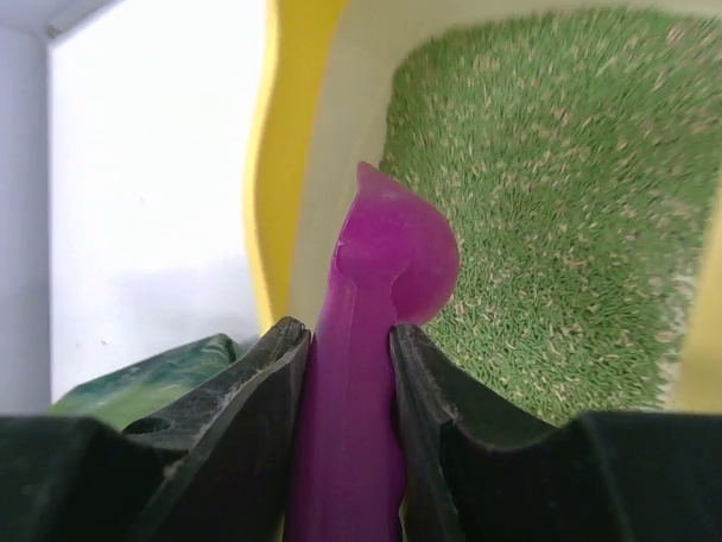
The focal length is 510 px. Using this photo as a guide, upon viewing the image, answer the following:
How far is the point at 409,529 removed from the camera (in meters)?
0.089

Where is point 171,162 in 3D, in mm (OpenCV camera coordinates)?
(-218, -125, 583)

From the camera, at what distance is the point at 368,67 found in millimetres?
356

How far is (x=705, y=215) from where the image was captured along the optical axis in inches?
10.75

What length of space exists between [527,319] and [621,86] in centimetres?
14.8

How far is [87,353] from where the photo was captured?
2.319 feet

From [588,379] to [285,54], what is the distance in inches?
10.10

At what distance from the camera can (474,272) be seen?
13.70 inches

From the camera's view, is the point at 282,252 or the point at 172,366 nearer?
the point at 282,252

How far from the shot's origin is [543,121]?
1.053 feet

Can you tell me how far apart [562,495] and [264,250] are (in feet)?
0.947

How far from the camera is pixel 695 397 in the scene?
17.6 cm

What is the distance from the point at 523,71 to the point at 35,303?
81.5cm

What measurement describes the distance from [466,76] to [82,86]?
0.609 meters

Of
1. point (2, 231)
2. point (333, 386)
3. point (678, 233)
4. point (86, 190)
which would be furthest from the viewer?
point (2, 231)

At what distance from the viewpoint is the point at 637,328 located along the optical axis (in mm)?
292

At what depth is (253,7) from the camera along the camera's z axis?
1.639 ft

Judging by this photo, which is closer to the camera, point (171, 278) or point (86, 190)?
point (171, 278)

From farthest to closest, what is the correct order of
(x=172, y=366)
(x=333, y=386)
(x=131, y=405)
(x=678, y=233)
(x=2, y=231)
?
(x=2, y=231) → (x=172, y=366) → (x=131, y=405) → (x=678, y=233) → (x=333, y=386)

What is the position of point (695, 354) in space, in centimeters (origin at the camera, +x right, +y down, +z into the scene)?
(11.2, 2.8, 17.2)

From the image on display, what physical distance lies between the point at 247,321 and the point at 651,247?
355mm

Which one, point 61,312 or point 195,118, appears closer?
point 195,118

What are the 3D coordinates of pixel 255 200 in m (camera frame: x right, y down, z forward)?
(-0.062, -0.042, 0.302)
